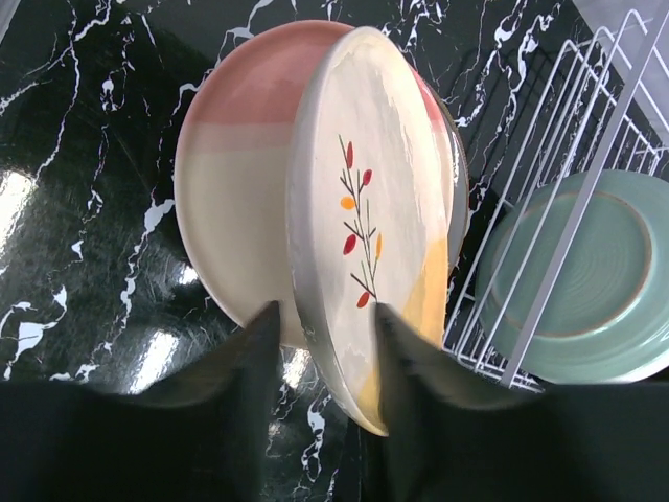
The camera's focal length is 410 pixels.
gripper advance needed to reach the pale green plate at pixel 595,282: 11 centimeters
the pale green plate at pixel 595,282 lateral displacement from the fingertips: right: 21 centimeters
